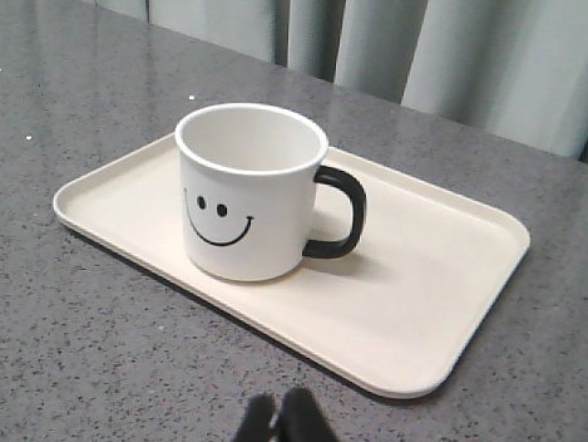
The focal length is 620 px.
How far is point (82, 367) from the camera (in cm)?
34.3
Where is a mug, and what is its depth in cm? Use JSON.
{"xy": [250, 156], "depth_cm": 42.9}
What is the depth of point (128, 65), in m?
0.682
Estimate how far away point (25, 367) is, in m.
0.340
